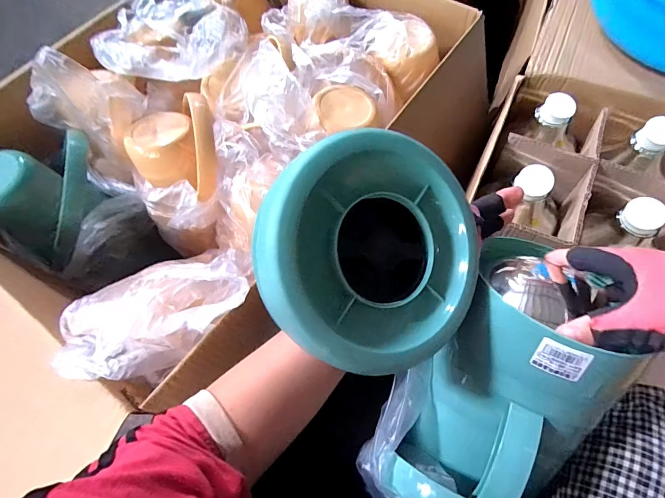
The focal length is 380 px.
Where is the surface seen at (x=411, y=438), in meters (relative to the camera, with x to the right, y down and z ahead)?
(0.075, 0.178, 0.347)

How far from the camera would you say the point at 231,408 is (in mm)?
286

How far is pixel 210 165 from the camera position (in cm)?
50.4

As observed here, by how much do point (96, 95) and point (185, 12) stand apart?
225 mm

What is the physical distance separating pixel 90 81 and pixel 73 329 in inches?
11.62

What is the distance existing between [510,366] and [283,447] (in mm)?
188

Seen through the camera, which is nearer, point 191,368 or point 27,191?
point 191,368

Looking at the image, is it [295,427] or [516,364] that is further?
[295,427]

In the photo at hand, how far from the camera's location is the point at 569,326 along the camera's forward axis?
251mm

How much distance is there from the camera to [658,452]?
11.52 inches

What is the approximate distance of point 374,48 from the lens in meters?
0.555

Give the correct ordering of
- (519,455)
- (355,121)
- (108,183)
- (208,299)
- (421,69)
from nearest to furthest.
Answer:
(519,455) < (208,299) < (355,121) < (421,69) < (108,183)

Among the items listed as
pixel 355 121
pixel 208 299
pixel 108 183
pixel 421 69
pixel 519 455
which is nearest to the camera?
pixel 519 455

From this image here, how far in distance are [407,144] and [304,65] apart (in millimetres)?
361

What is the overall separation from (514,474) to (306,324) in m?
0.186

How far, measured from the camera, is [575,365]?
0.233 m

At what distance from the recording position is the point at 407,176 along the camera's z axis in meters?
0.247

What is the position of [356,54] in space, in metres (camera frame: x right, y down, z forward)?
(0.038, -0.286, 0.550)

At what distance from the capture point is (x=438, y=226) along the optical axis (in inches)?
10.16

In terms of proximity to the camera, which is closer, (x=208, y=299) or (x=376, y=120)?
(x=208, y=299)

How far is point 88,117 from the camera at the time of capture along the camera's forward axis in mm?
503

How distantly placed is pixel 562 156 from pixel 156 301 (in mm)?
552

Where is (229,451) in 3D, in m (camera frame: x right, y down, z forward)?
(-0.072, 0.145, 0.278)
